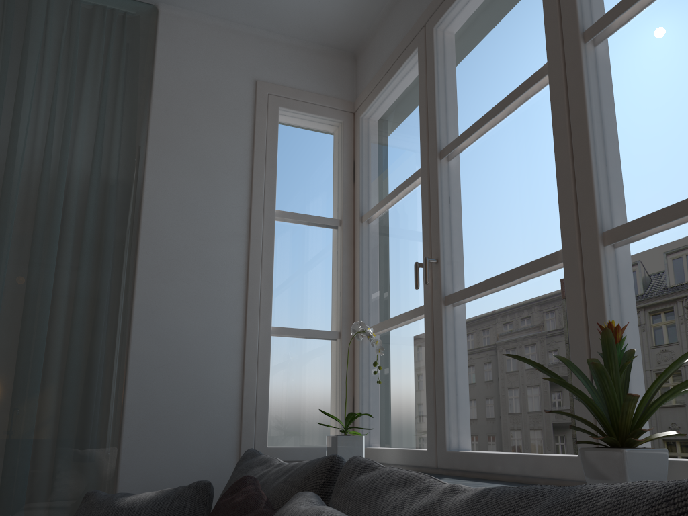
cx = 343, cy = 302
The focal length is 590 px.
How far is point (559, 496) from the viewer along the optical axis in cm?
65

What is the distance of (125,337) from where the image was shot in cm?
230

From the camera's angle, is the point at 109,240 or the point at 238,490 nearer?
the point at 238,490

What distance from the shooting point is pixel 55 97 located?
239 centimetres

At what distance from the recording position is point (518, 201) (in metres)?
26.2

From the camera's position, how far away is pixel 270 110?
2.74 m

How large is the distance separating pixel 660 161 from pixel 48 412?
85.0ft

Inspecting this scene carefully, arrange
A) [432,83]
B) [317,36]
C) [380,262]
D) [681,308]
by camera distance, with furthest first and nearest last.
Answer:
[681,308], [380,262], [317,36], [432,83]

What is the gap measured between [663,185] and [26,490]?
26.0 m

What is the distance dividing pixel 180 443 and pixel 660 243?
83.6ft

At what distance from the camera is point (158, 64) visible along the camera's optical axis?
2585 mm

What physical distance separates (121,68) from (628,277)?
33.8 meters

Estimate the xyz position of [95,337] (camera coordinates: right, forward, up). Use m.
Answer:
(-0.95, 2.26, -0.13)

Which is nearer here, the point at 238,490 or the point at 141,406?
the point at 238,490

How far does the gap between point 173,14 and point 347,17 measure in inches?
30.8

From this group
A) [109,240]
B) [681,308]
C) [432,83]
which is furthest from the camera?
[681,308]

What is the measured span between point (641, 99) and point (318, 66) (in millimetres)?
24457

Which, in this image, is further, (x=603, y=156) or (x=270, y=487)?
(x=603, y=156)

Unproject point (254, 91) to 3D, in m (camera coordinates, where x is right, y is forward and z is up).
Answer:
(-0.41, 2.74, 0.97)

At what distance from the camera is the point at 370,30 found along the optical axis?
2.79 metres

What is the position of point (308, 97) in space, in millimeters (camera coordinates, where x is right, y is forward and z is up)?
(-171, 2822, 973)

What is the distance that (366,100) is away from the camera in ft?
9.12

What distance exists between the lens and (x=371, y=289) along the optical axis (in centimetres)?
3614
